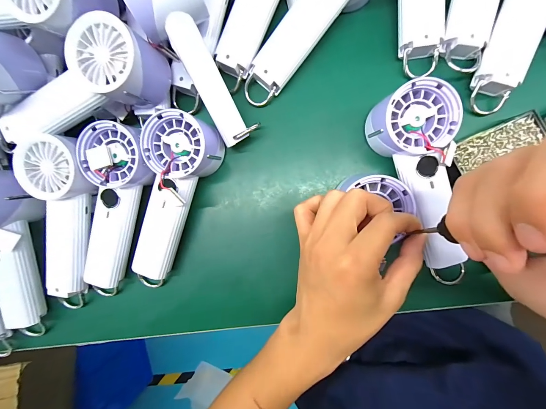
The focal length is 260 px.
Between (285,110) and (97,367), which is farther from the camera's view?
(97,367)

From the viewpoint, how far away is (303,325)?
207 mm

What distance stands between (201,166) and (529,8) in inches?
13.71

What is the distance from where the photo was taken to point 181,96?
300 millimetres

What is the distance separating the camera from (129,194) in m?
0.270

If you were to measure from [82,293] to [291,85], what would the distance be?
33.9 cm

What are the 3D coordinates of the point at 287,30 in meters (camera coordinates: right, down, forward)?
(0.015, -0.181, 0.265)

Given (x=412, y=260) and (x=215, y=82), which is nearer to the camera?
(x=412, y=260)

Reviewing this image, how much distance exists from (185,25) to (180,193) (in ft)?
0.497

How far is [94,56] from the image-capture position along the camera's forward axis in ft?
0.721

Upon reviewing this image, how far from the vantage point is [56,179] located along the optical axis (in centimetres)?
25.4

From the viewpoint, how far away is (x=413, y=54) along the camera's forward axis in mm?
273

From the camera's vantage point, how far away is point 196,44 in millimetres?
234

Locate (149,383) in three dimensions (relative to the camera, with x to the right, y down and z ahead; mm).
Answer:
(-501, 724, 1037)

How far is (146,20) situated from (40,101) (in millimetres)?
185

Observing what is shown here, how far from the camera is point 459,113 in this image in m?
0.220

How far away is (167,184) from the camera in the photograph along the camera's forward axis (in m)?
0.255

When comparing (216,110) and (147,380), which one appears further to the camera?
(147,380)

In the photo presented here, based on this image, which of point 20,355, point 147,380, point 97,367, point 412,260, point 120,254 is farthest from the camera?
point 147,380

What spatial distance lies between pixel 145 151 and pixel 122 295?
7.68 inches

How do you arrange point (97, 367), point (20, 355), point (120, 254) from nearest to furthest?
point (120, 254)
point (20, 355)
point (97, 367)

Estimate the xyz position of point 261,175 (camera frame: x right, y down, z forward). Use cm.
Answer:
(-1.3, -3.3, 29.6)

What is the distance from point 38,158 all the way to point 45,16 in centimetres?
12.5
